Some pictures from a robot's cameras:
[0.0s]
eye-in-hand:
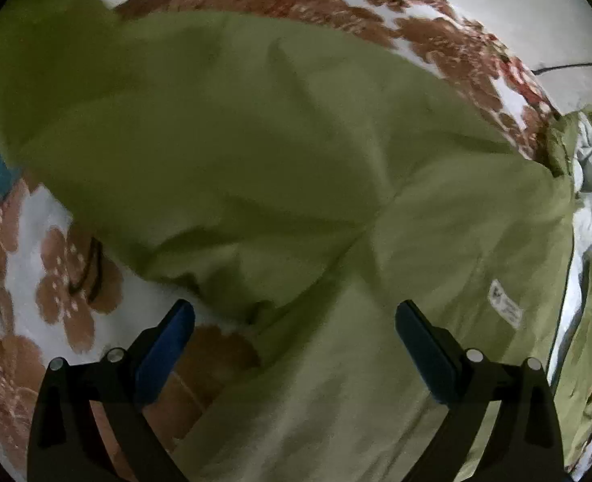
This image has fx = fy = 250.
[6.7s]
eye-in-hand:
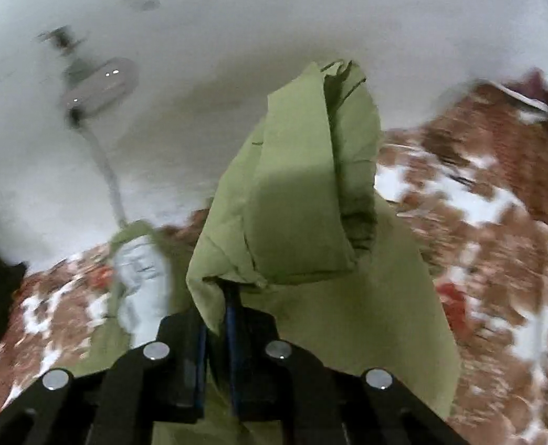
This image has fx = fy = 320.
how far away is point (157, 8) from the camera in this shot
About 47.6cm.
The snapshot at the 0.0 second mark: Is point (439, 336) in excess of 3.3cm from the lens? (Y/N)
Y
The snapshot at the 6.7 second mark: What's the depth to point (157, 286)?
Maybe 65.4cm.
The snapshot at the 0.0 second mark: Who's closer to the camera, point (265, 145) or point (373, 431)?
point (373, 431)
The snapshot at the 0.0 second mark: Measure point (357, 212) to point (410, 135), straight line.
Around 8.3cm, point to point.
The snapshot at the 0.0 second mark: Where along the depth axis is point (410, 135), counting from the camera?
Point (410, 135) sits about 15.4cm away.
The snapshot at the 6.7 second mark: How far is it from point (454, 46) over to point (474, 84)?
The distance is about 9.5cm.
